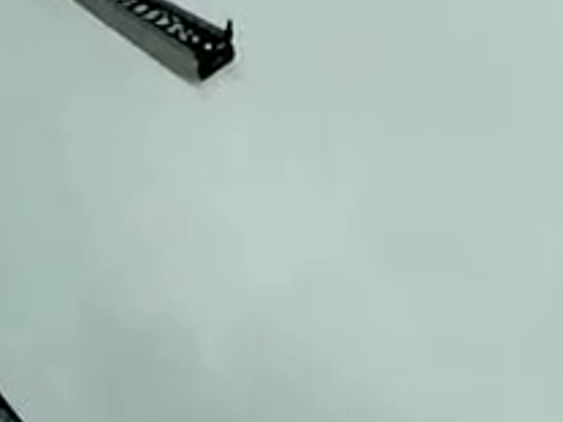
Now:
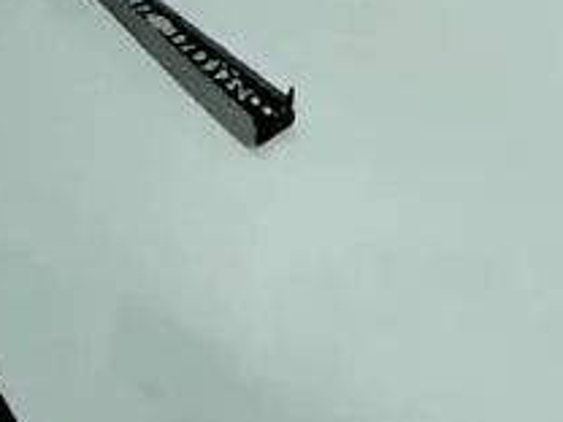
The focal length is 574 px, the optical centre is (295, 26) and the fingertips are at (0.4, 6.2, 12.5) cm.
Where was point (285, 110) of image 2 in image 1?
[225, 45]
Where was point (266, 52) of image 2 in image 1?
[204, 5]
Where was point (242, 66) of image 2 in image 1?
[181, 11]
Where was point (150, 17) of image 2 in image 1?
out of view
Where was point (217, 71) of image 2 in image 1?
[158, 19]
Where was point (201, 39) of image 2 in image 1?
out of view
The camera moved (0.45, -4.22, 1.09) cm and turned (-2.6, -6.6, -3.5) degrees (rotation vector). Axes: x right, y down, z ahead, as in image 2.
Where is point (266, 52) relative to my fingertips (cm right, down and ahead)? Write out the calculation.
In image 1: (204, 5)
Lens distortion: small
Corrected for the turn = (204, 5) rotated by (2.6, 6.6, 3.5) degrees = (273, -24)
Parallax in y = -24 - 52 = -76 px
Pixels from centre = -24 - 26 = -50 px
Depth = (focal length * move down - pixels from centre * move ahead) / parallax = (574 * (-4.22) - (-50) * 1.09) / (-76) = (-2422.28 - (-54.5)) / (-76) = -2367.78 / (-76) = 31.2 cm
Right of the camera = (x - centre x) * depth / focal length = (266 - 295) * 31.2 / 574 = -1.6 cm
Down from the camera = (y - centre y) * depth / focal length = (52 - 26) * 31.2 / 574 = 1.4 cm
Offset = (right, down, depth) - fingertips = (-1.6, 1.4, 31.2) - (0.4, 6.2, 12.5) = (-2.0, -4.8, 18.7) cm
Between the fingers? no
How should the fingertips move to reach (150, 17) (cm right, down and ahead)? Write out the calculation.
In image 1: out of view, so can't triangulate
Depth by eye ~ 33.0 cm
Right of the camera ~ -8.6 cm
Down from the camera ~ -0.5 cm
Offset = (right, down, depth) - fingertips = (-8.6, -0.5, 33.0) - (0.4, 6.2, 12.5) = (-9.0, -6.7, 20.5) cm
Between the fingers? no
